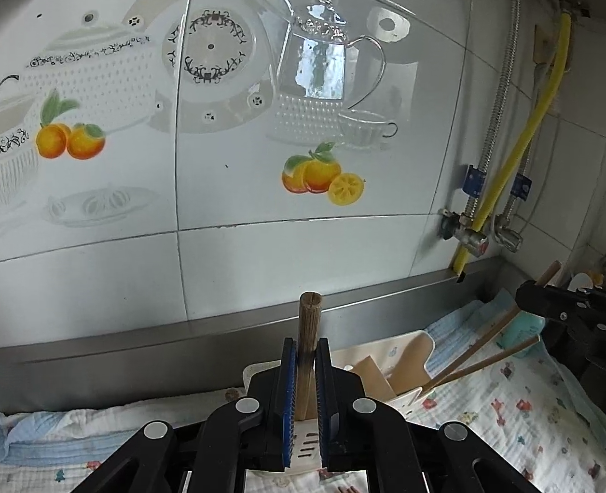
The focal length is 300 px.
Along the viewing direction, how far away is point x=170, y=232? 25.5 cm.
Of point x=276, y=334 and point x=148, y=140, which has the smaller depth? Closer: point x=148, y=140
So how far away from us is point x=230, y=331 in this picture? Estimated at 30.6 cm.
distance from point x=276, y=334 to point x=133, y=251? Just about 18.8 cm.
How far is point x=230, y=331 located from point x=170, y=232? Around 12.4 cm, point to point.
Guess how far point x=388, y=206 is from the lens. Around 36.0 cm.
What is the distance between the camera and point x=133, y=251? Estimated at 24.5 cm.
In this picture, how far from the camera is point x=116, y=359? It's roughly 25.2 cm from the lens.
